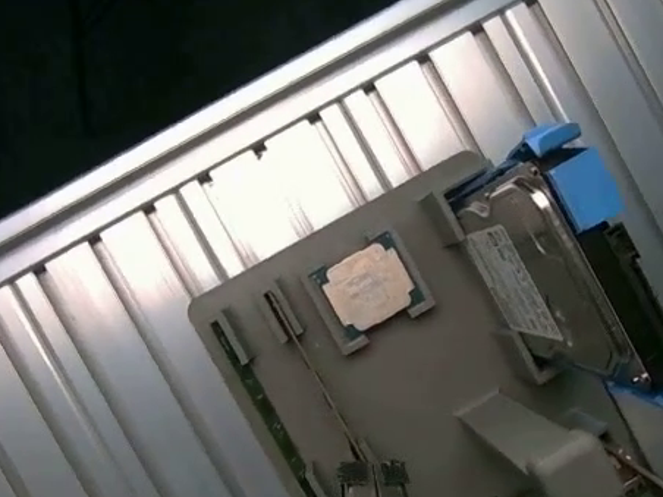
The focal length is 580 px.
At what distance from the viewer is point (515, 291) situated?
0.29m

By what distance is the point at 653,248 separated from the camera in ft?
1.23

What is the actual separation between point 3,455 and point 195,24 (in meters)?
1.01

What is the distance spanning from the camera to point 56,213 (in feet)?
1.20

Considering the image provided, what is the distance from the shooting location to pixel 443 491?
0.35m

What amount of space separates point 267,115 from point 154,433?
0.21 meters

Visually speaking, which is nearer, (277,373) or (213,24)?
(277,373)

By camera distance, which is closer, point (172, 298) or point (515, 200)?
point (515, 200)

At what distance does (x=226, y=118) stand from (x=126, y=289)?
0.413 ft

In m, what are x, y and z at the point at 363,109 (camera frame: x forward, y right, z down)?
(0.376, 0.020, -0.088)

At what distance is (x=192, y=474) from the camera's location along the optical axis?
0.35 metres

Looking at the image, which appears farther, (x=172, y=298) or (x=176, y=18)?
(x=176, y=18)

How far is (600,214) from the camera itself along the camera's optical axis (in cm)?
21.3

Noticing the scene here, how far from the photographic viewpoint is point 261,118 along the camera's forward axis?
1.229ft

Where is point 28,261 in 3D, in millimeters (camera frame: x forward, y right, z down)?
(365, -192, 9)

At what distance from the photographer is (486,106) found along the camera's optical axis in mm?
377

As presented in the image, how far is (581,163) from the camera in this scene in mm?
214

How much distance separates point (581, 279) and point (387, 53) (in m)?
0.22

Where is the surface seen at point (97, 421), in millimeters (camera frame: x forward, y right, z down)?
(357, -148, 110)

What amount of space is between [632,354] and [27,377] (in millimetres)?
343

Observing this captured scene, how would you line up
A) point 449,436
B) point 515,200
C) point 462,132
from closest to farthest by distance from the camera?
point 515,200 → point 449,436 → point 462,132

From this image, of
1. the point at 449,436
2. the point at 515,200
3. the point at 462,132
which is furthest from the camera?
the point at 462,132

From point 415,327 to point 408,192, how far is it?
8.4cm
